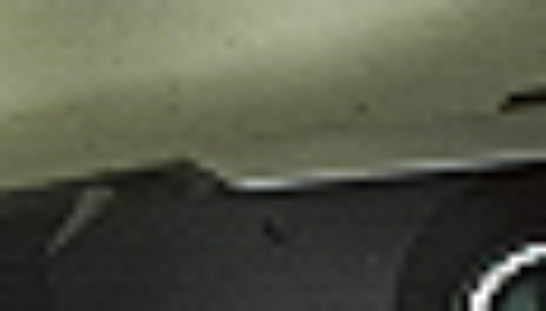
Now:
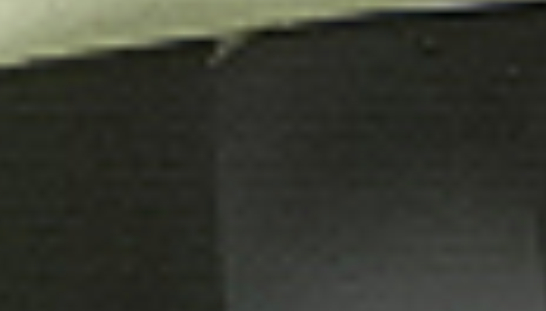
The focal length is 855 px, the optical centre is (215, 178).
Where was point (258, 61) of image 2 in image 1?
[90, 256]
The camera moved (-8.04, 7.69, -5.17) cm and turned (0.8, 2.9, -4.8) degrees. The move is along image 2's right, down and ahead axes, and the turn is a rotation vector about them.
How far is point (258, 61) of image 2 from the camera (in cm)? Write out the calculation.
In image 1: (90, 256)
Lens distortion: small
Without the rotation = (90, 256) rotated by (-0.8, -2.9, 4.8) degrees = (39, 256)
Disparity in x = 39 − 258 = -219 px
Pixels from centre = 39 − 215 = -176 px
Depth = (focal length × move right − pixels from centre × move ahead) / disparity = (855 × (-8.04) − (-176) × (-5.17)) / (-219) = (-6874.2 − 909.92) / (-219) = -7784.12 / (-219) = 35.5 cm
